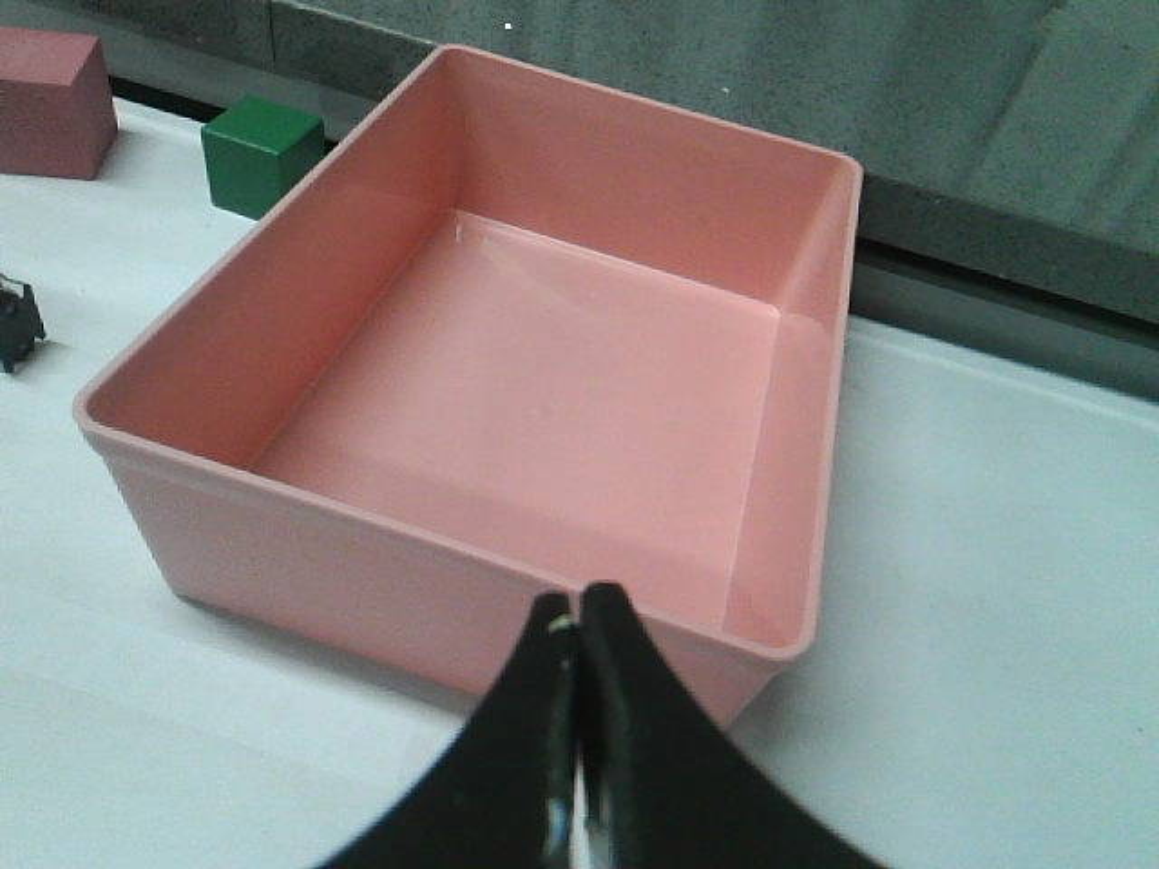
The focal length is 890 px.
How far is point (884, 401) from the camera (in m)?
0.503
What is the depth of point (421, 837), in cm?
6.4
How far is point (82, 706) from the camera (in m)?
0.313
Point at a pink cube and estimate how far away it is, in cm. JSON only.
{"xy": [58, 122], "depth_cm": 49.6}
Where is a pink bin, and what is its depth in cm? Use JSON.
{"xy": [520, 353], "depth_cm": 47.4}
